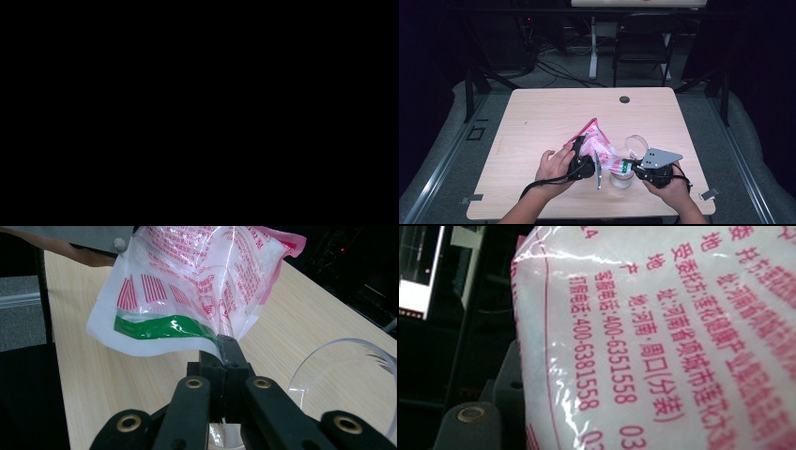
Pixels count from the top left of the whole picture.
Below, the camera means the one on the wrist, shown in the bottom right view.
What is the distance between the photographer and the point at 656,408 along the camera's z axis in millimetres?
66

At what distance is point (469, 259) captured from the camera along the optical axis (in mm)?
1350

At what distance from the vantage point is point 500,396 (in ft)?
0.288

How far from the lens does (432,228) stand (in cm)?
151.6

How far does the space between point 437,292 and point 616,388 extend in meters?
1.739

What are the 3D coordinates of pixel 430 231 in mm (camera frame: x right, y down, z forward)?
(-761, -486, 1515)

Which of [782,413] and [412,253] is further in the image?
[412,253]

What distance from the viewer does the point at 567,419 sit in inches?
2.76

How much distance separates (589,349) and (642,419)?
0.022 meters

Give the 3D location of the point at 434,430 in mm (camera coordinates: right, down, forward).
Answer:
(-780, 441, 1520)

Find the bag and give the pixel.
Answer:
(720, 363)

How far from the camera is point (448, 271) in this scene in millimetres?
1596

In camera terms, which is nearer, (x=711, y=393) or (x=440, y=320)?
(x=711, y=393)

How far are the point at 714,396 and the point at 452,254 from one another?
172.9 centimetres

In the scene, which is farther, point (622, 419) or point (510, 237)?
point (510, 237)

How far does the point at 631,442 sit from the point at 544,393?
0.024m

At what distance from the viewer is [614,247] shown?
98 mm

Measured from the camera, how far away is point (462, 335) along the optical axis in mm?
1180
